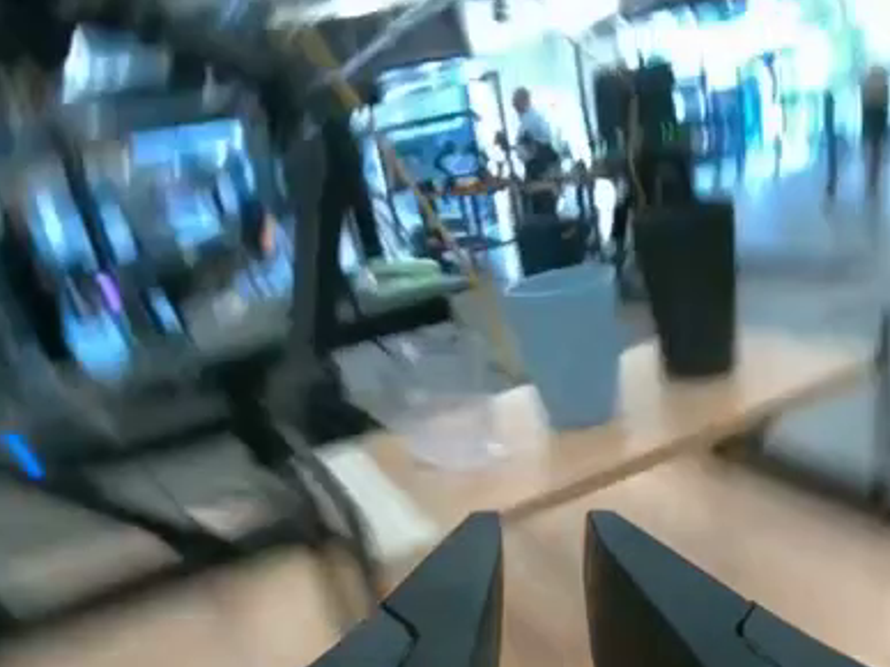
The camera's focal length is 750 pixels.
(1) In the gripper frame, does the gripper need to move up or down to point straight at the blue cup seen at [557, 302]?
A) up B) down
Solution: B)
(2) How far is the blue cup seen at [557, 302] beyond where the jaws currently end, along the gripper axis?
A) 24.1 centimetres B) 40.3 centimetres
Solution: B)
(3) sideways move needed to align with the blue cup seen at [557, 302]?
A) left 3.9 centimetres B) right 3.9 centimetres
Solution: B)
